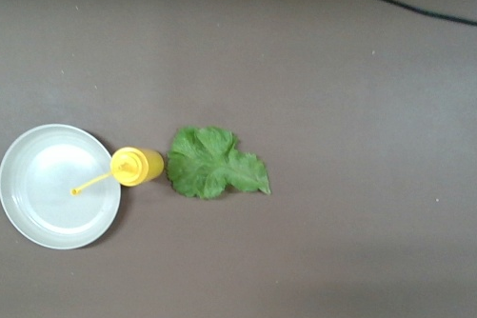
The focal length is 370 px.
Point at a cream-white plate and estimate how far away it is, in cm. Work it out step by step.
Location: (59, 185)
Endpoints: (39, 126), (77, 247)
Size in pixels = sqrt((77 - 39)**2 + (247 - 126)**2) = 127 px
True size ~ 20.0 cm
Depth = focal length * true size / size in pixels = 370 * 20.0 / 127 = 58.3 cm
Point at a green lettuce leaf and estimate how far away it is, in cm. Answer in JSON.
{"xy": [215, 165], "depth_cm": 57.5}
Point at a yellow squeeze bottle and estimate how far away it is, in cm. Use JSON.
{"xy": [136, 165], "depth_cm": 44.3}
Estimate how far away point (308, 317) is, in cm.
60.9
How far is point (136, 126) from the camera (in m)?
0.59
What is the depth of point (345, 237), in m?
0.59
